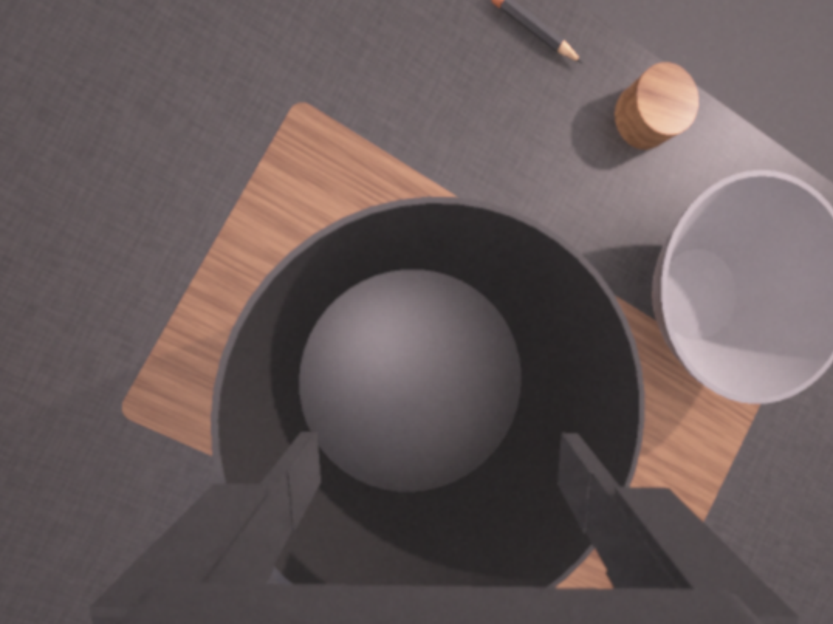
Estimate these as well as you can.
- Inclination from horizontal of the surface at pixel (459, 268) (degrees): 78
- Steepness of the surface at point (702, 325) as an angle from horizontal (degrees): 0
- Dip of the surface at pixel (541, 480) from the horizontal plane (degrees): 85
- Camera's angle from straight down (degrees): 8
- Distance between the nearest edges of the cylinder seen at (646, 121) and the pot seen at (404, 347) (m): 0.18
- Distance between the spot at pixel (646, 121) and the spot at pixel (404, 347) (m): 0.27
